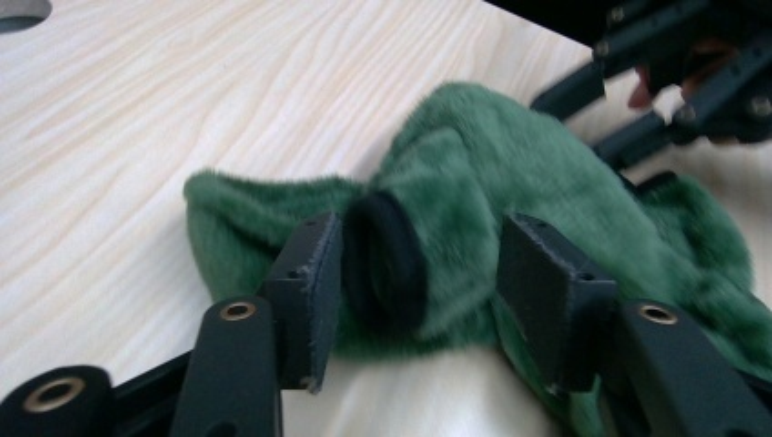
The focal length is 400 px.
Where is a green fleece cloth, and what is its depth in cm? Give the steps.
Pixel: (483, 161)
Edge pixels: (456, 347), (534, 114)
Size in pixels = sqrt((534 - 456)^2 + (347 - 114)^2) = 246 px
Real size: about 10.3 cm
Distance from the camera = focal length * real size / size in pixels = 400 * 10.3 / 246 = 16.7 cm
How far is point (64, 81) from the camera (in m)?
0.214
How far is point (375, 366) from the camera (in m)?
0.160
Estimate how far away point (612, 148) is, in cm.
17.1
